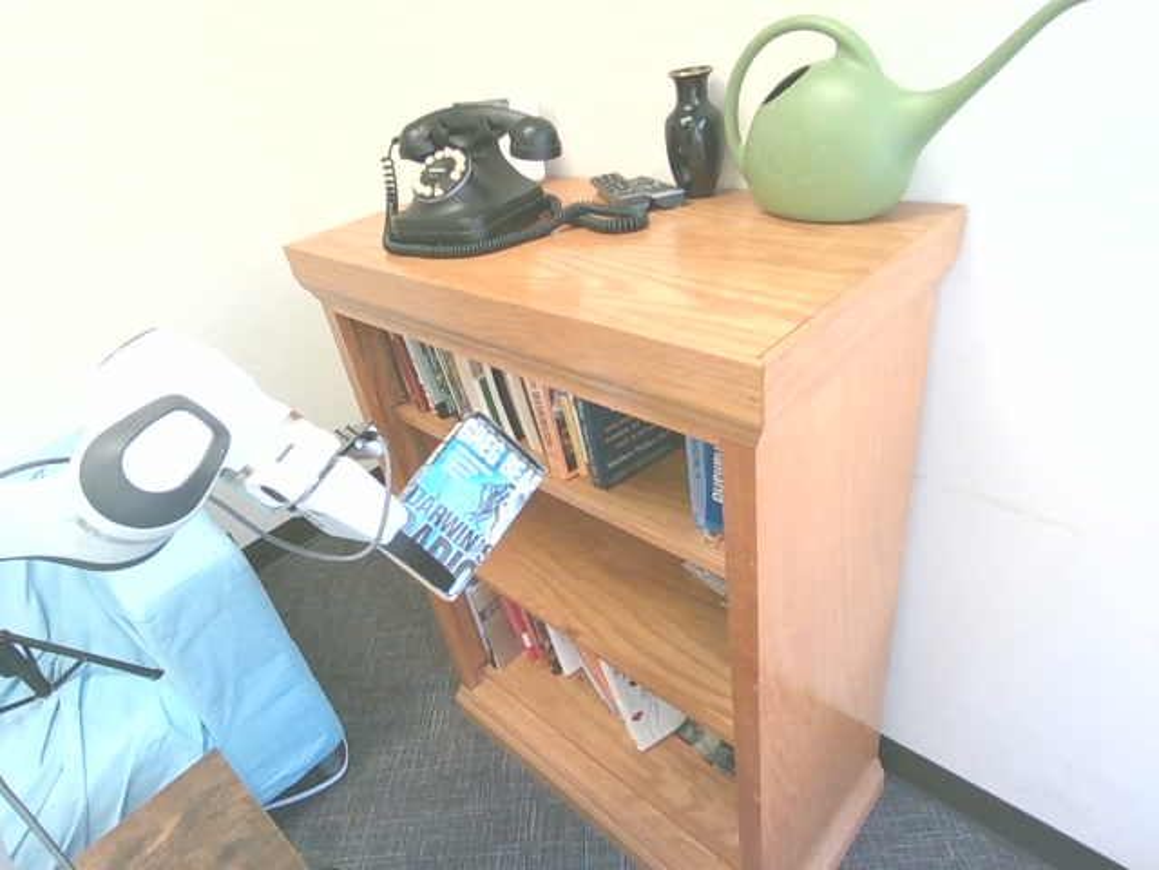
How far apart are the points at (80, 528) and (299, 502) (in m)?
0.158
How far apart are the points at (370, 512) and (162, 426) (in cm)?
16.8
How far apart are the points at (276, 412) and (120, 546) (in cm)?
15.7
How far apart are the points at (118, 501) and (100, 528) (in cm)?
3.5
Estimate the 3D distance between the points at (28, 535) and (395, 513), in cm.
28.9
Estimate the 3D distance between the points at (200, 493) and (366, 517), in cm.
12.7
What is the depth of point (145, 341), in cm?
57.9
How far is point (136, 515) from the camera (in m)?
0.528
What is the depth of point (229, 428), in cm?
59.7
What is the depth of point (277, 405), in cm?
63.9
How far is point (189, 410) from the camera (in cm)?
56.6
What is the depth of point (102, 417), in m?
0.548
